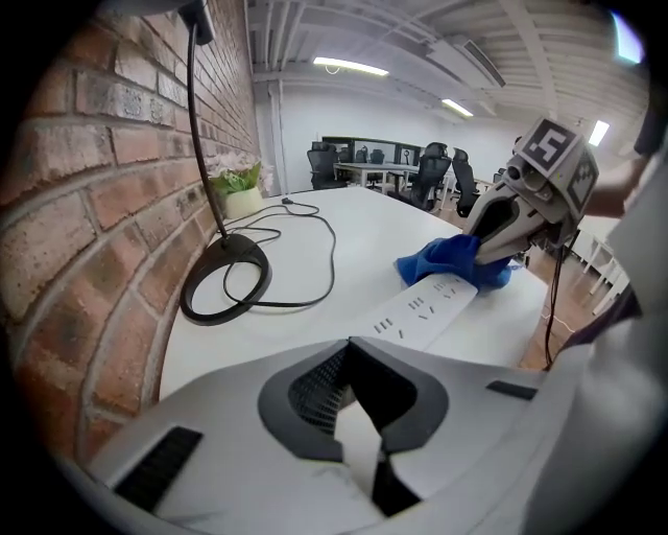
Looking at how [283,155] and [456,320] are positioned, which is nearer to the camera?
[456,320]

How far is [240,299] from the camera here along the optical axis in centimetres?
18.1

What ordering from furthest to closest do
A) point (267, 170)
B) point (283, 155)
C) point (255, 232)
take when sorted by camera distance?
point (283, 155), point (267, 170), point (255, 232)

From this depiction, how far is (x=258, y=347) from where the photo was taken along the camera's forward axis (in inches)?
5.28

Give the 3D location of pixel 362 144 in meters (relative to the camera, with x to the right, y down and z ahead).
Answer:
(0.385, -2.911, 3.408)

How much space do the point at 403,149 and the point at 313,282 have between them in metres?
4.948

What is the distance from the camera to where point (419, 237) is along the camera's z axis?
1.050ft

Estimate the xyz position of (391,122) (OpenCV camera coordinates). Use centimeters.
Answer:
(117.0, -363.8, 326.5)

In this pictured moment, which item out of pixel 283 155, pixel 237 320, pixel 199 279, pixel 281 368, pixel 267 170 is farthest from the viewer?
pixel 283 155

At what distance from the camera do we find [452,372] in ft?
0.168

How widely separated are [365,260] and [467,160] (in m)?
2.351

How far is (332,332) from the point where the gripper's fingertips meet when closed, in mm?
52

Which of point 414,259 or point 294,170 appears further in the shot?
point 294,170

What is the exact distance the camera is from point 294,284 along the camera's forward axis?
0.676 ft

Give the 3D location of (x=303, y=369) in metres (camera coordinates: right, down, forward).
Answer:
(-0.020, 0.049, 0.062)

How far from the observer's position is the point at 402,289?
0.200 m

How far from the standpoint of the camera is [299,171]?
320.7 cm

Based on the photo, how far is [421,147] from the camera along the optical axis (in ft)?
12.371

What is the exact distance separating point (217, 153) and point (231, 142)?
31.3 cm

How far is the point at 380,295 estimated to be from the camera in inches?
7.61

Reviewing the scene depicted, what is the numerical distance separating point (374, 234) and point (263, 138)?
378.2 centimetres

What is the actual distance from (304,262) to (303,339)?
5.03 inches

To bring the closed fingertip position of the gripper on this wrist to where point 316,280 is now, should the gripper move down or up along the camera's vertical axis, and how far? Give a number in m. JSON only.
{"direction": "up", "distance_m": 0.027}

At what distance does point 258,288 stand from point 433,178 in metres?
2.003

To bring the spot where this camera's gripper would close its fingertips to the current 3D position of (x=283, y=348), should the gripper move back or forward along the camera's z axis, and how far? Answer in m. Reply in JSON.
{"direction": "forward", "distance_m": 0.026}

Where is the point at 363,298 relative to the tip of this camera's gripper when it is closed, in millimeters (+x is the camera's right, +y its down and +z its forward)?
(12, -8, 79)

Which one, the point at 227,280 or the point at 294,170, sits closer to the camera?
the point at 227,280
